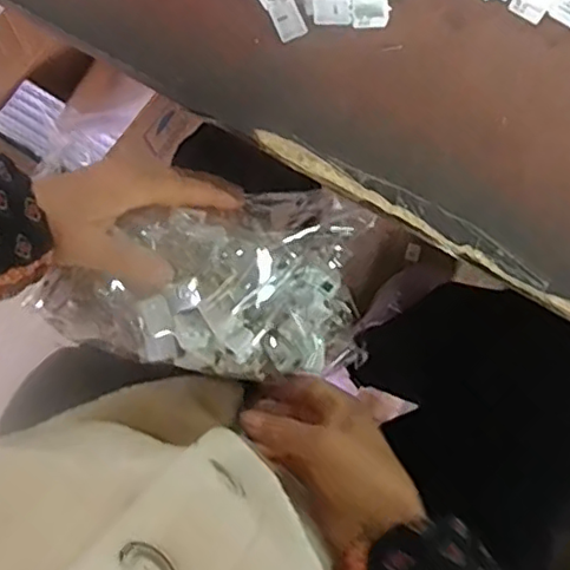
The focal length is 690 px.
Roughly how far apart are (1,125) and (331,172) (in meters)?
0.760

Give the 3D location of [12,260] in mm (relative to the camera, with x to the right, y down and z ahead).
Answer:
(-169, -18, 423)

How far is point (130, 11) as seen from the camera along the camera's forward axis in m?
0.466

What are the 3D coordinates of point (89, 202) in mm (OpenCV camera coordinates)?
(-129, -57, 445)

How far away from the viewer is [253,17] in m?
0.471

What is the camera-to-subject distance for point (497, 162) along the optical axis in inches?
18.47

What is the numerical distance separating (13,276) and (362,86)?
10.46 inches

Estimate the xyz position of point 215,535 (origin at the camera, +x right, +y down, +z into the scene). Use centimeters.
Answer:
(-2.8, 9.7, 29.3)

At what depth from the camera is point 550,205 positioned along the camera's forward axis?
464mm

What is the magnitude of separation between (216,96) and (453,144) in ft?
0.557

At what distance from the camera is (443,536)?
406 mm

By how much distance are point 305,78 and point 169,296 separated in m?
0.177

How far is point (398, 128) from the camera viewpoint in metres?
0.468

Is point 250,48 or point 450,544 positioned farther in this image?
point 250,48

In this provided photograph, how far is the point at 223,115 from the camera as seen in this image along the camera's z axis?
466 mm

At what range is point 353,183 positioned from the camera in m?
0.453

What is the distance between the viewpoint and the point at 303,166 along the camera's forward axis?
0.455 meters

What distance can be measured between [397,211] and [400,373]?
43.0 cm

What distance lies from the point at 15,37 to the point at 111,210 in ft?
2.290
